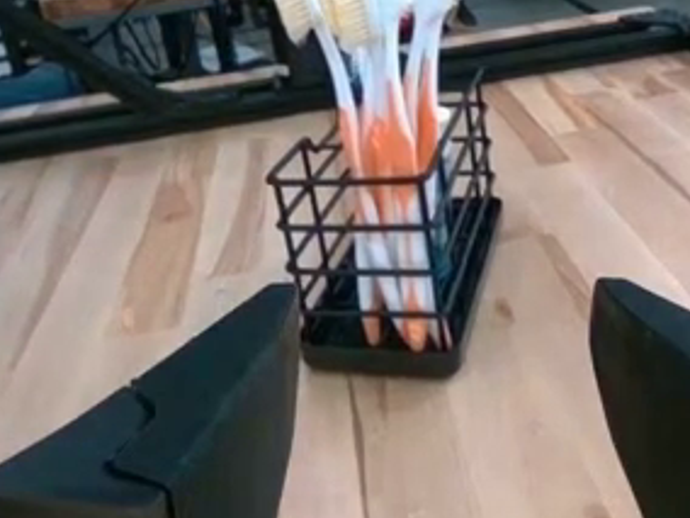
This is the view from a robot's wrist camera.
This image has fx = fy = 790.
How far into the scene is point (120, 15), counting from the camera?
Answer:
About 163.6 cm from the camera.
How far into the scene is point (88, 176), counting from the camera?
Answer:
About 67.5 cm from the camera.
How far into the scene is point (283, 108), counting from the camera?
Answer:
About 72.5 cm from the camera.
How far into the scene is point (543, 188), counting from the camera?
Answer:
About 51.8 cm from the camera.
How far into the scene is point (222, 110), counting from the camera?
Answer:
About 72.6 cm from the camera.
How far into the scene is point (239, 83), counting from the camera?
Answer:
About 75.9 cm from the camera.
